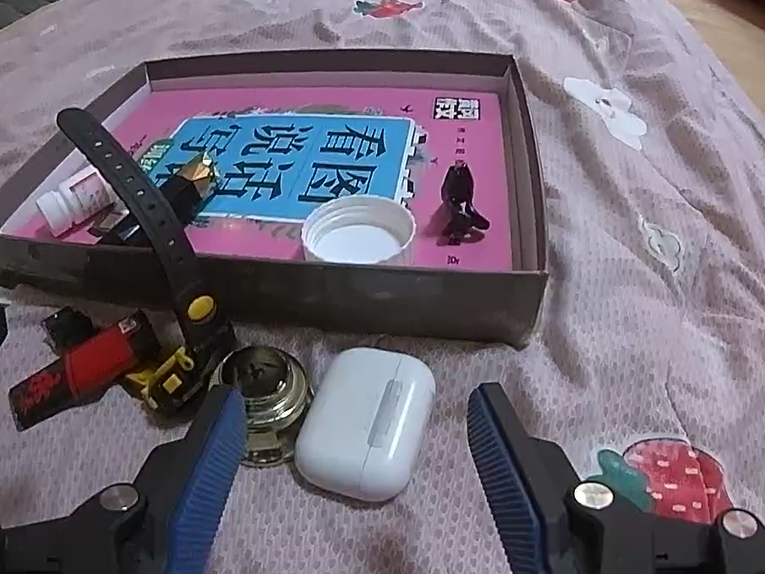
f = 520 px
the white earbud case located at (x=366, y=423) depth estimate = 7in
